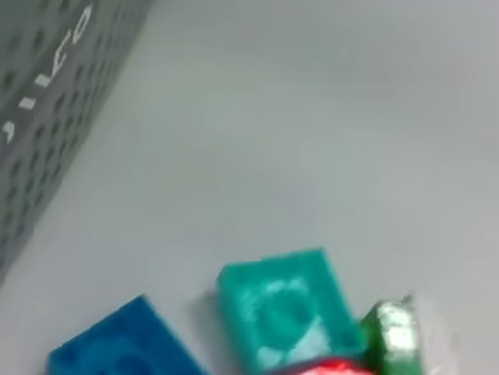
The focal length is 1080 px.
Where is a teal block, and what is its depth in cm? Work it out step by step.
Location: (286, 315)
Edge pixels: (228, 327), (345, 301)
Size in pixels = √((345 - 228)² + (327 - 301)²) = 120 px
Actual size ≈ 3.4 cm
Depth = focal length × actual size / size in pixels = 1080 × 3.4 / 120 = 30.6 cm
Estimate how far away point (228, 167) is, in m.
0.330
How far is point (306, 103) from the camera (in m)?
0.352
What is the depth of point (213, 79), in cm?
35.0
